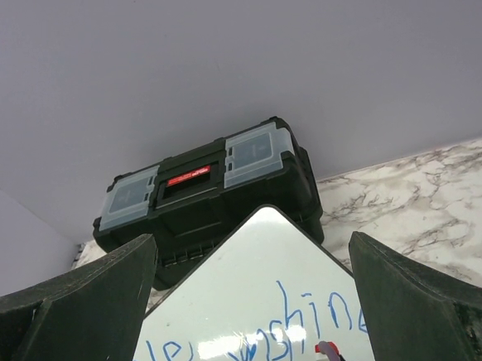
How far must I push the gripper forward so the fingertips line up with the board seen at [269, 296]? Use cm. ~11.6 cm
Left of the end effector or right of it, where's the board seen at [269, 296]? Right
